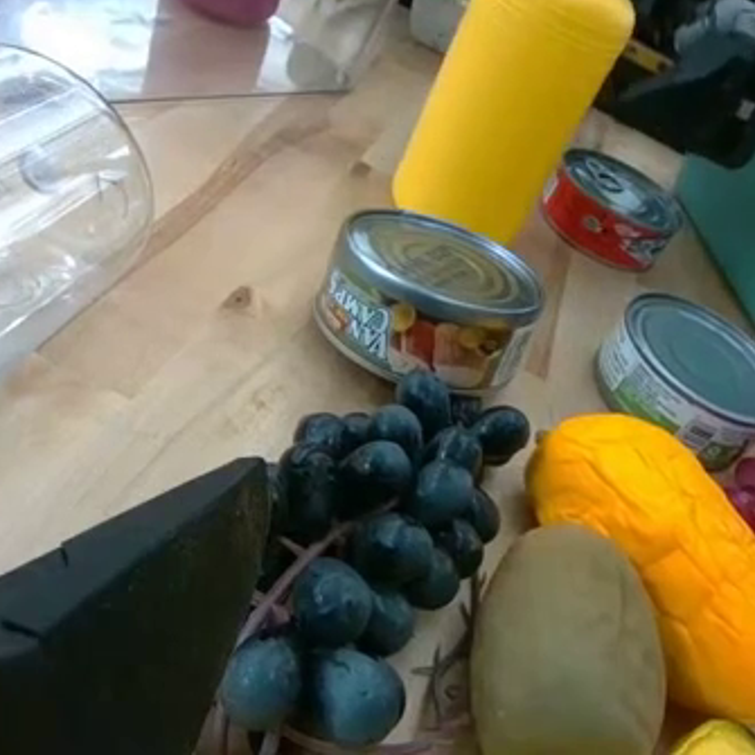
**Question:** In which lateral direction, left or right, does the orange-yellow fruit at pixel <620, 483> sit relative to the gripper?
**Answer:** right

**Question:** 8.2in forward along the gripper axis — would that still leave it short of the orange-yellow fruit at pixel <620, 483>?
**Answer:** no

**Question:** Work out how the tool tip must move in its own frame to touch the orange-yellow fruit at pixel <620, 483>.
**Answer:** right 1.5in, down 2.3in, forward 4.0in

